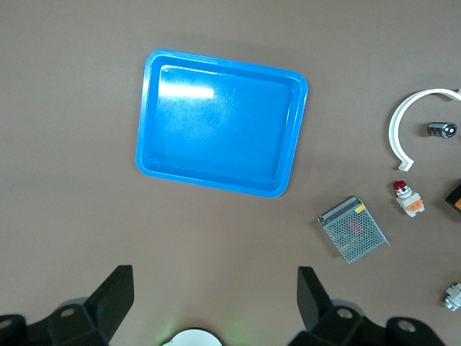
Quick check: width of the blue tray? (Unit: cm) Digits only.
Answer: 33
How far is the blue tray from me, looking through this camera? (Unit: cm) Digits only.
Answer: 61
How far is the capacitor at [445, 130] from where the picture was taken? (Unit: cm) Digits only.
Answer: 55
